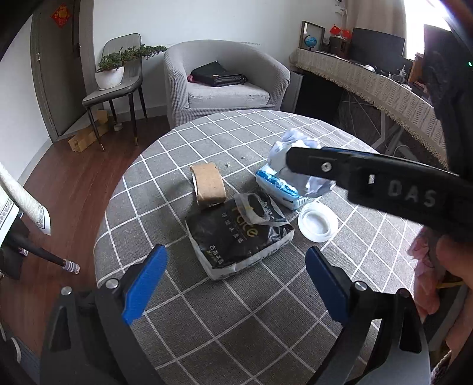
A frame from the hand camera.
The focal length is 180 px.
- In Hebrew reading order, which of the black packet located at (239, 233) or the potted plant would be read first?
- The black packet.
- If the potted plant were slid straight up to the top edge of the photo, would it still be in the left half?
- Yes.
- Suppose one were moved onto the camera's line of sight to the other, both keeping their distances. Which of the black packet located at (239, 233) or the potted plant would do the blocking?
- The black packet.
